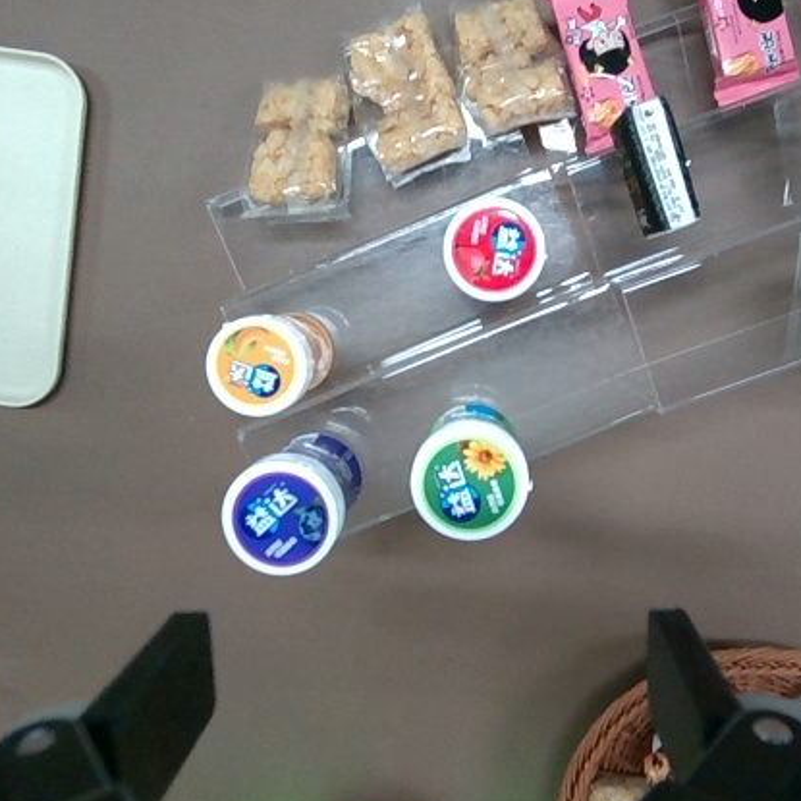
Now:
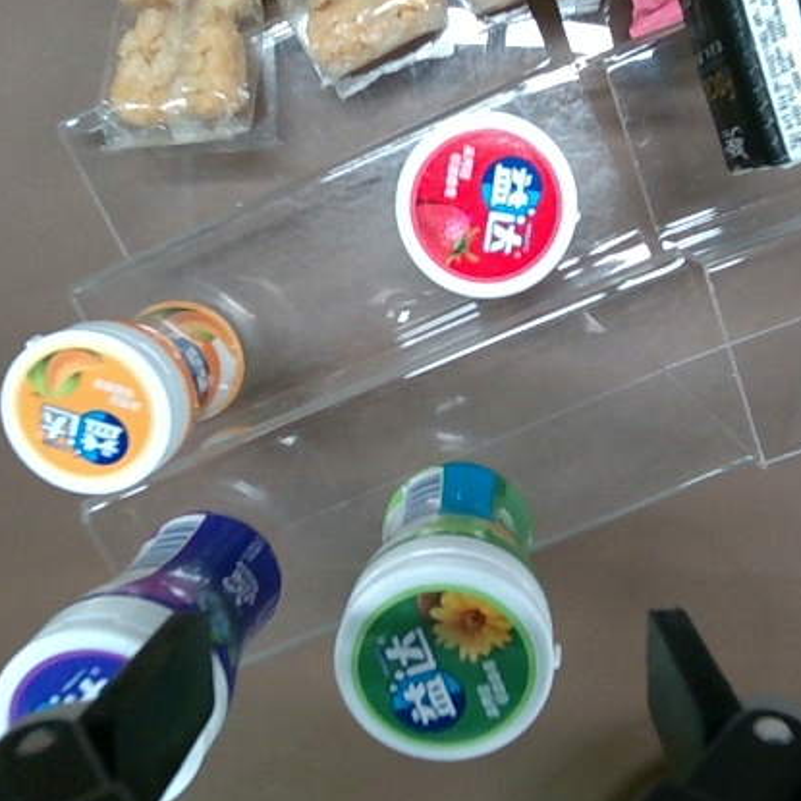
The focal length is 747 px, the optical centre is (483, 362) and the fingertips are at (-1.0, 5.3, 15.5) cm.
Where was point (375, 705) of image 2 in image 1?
[432, 507]
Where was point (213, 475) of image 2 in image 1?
[322, 412]
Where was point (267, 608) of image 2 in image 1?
[355, 492]
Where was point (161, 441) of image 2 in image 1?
[300, 382]
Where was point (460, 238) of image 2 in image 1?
[479, 266]
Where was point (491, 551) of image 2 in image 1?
[495, 426]
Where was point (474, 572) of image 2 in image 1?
[487, 431]
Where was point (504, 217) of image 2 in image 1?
[504, 255]
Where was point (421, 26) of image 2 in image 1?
[451, 144]
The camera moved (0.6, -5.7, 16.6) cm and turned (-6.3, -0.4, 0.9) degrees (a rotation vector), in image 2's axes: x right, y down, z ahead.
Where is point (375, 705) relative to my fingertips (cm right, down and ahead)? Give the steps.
In image 1: (432, 507)
Lens distortion: small
With the camera's turn undone = (432, 507) rotated by (6.3, 0.4, -0.9) degrees = (440, 424)
Disparity in y = 424 − 705 = -281 px
Pixels from centre = 424 − 362 = 62 px
Depth = (focal length × move down − pixels from centre × move ahead) / disparity = (747 × (-5.7) − 62 × 16.6) / (-281) = (-4257.9 − 1029.2) / (-281) = -5287.1 / (-281) = 18.8 cm
Right of the camera = (x − centre x) × depth / focal length = (375 − 483) × 18.8 / 747 = -2.7 cm
Down from the camera = (y − centre y) × depth / focal length = (705 − 362) × 18.8 / 747 = 8.6 cm
From the fingertips = (right, down, depth) − fingertips = (-2.7, 8.6, 18.8) − (-1.0, 5.3, 15.5) = (-1.7, 3.3, 3.3) cm
Between the fingers? no
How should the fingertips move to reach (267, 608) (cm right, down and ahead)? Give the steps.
In image 1: (355, 492)
Lens distortion: small
With the camera's turn undone = (355, 492) rotated by (6.3, 0.4, -0.9) degrees = (363, 410)
Disparity in y = 410 − 608 = -198 px
Pixels from centre = 410 − 362 = 48 px
Depth = (focal length × move down − pixels from centre × move ahead) / disparity = (747 × (-5.7) − 48 × 16.6) / (-198) = (-4257.9 − 796.8) / (-198) = -5054.7 / (-198) = 25.5 cm
Right of the camera = (x − centre x) × depth / focal length = (267 − 483) × 25.5 / 747 = -7.4 cm
Down from the camera = (y − centre y) × depth / focal length = (608 − 362) × 25.5 / 747 = 8.4 cm
From the fingertips = (right, down, depth) − fingertips = (-7.4, 8.4, 25.5) − (-1.0, 5.3, 15.5) = (-6.4, 3.1, 10.0) cm
Between the fingers? no
